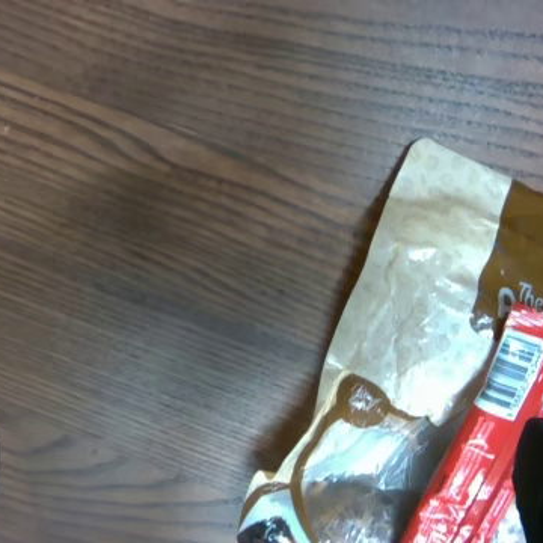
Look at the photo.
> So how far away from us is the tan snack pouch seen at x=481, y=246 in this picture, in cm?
That's 19.4 cm.
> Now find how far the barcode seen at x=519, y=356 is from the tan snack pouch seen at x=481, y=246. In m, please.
Close to 0.045 m.
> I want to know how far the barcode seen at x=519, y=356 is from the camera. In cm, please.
Looks like 17.8 cm.
